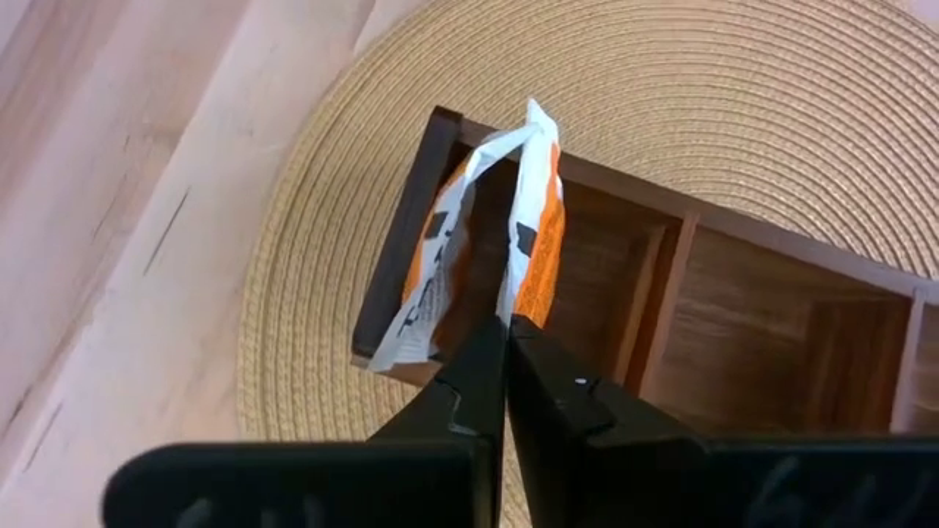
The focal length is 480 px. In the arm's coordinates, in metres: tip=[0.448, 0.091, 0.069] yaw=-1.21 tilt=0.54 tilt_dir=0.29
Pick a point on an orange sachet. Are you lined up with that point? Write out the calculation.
Orange sachet: pixel (536, 233)
Going straight down, the gripper lands at: (487, 345)
Offset right in the image: about 0.006 m
Offset up in the image: about 0.027 m
Image right, in the arm's axes = (cos(yaw), sin(yaw)) = (cos(-1.21), sin(-1.21)) = (0.353, -0.936)
Image up, in the arm's axes = (-sin(yaw), cos(yaw)) = (0.936, 0.353)
Move = offset right * image right + offset up * image up = 0.006 * (0.353, -0.936) + 0.027 * (0.936, 0.353) = (0.027, 0.004) m
Target = tip + move = (0.448, 0.091) + (0.027, 0.004) = (0.475, 0.095) m
Length of the move = sqrt(0.027^2 + 0.004^2) = 0.027 m
Lined up (within 0.02 m)? 0.027 >= 0.02, so no
